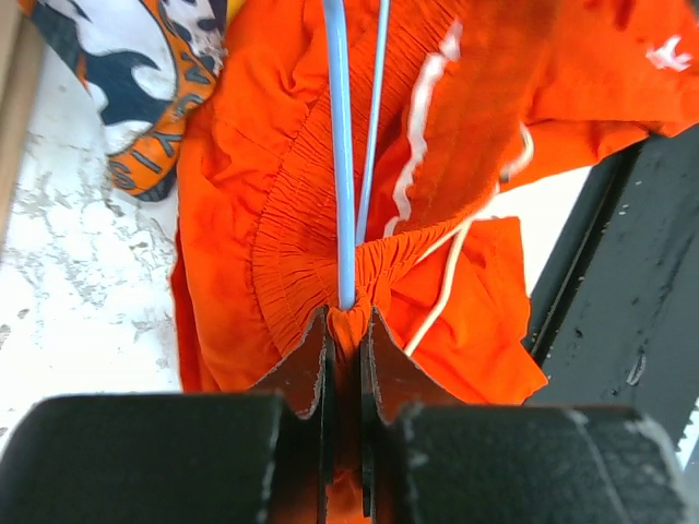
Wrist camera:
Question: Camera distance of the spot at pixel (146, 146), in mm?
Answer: ~254 millimetres

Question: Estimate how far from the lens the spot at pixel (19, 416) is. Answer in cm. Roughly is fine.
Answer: ~28 centimetres

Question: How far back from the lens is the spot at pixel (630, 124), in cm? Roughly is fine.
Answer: ~29 centimetres

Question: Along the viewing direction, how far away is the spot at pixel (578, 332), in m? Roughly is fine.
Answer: ~0.31 metres

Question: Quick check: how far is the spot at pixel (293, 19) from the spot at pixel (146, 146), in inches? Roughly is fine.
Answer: ~5 inches

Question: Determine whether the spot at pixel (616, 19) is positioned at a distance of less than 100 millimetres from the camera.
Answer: nope

